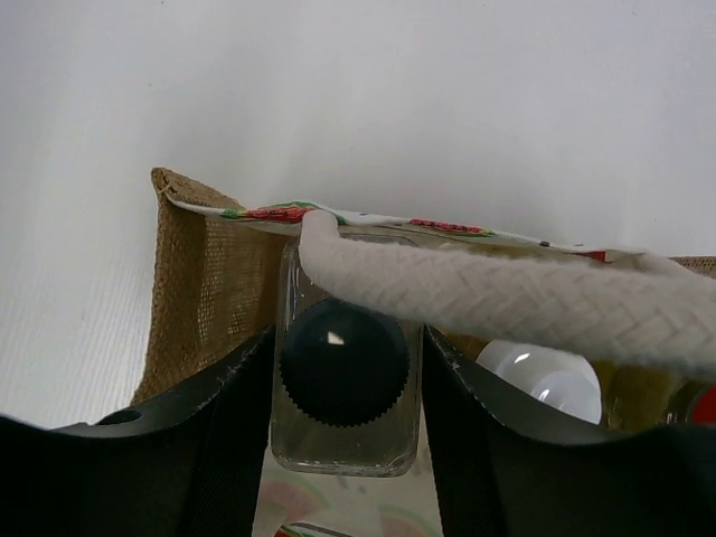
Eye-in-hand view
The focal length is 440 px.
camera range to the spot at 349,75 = 31.0 cm
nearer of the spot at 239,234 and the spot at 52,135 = the spot at 239,234
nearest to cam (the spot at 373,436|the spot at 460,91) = the spot at 373,436
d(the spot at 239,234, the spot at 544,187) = 21.4 cm
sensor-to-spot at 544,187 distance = 30.4 cm
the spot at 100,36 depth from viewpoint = 31.4 cm
